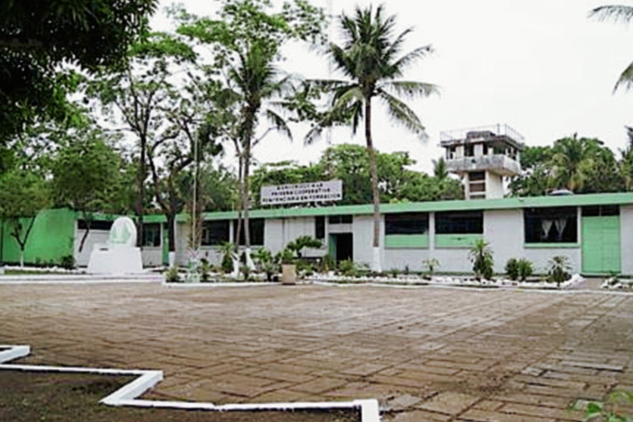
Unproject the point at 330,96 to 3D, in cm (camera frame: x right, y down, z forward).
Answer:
(50, -403, 2255)

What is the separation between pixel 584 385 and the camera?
4.69m

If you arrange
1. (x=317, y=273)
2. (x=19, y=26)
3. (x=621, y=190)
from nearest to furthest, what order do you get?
(x=19, y=26)
(x=317, y=273)
(x=621, y=190)

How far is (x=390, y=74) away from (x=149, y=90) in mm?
10792

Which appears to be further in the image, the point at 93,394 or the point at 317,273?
the point at 317,273

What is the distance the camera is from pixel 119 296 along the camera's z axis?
44.0 ft

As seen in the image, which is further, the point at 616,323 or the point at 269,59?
the point at 269,59

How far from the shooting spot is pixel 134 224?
26975mm

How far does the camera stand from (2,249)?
3076cm

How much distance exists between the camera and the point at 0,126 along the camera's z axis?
4.93 m

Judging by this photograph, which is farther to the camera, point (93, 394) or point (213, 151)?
point (213, 151)

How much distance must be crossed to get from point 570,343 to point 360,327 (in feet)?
8.14

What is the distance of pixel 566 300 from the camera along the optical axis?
1317cm

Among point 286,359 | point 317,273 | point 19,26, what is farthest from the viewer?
point 317,273

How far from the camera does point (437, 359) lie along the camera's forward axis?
5720 mm

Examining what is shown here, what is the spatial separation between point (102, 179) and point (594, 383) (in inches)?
936

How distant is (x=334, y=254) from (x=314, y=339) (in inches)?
831

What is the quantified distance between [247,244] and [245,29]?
26.9 ft

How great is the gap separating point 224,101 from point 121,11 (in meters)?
19.1

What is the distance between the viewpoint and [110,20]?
4450 mm

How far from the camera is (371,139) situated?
2128 cm

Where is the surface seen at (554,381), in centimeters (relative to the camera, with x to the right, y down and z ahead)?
(179, 128, 484)

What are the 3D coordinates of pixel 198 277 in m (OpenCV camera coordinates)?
(-3.57, 2.02, 19.07)
